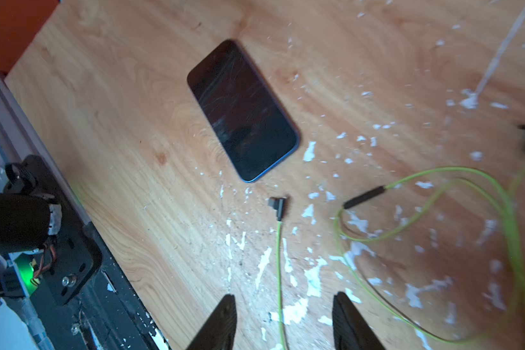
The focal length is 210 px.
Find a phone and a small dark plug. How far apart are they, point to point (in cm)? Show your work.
Phone: pixel (257, 133), depth ≈ 21.7 cm
Small dark plug: pixel (276, 202), depth ≈ 20.2 cm
Offset in the image plane ≈ 6.7 cm
Depth offset = 21.7 - 20.2 = 1.5 cm
Total distance = √(offset in the image plane² + depth offset²) = √(6.7² + 1.5²) = 6.9 cm
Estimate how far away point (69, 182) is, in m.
0.280
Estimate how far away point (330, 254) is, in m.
0.189
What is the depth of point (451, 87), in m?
0.185
